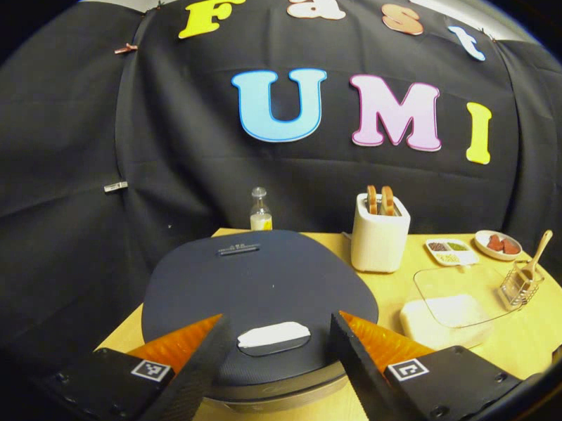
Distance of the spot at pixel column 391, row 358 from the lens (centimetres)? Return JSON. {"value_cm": 7.2}
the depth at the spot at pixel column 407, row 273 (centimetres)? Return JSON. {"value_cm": 48.2}
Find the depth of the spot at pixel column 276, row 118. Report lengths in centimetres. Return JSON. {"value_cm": 69.1}
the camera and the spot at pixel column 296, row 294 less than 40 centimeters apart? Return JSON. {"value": true}
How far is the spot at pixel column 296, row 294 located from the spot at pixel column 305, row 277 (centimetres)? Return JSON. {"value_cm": 3.0}
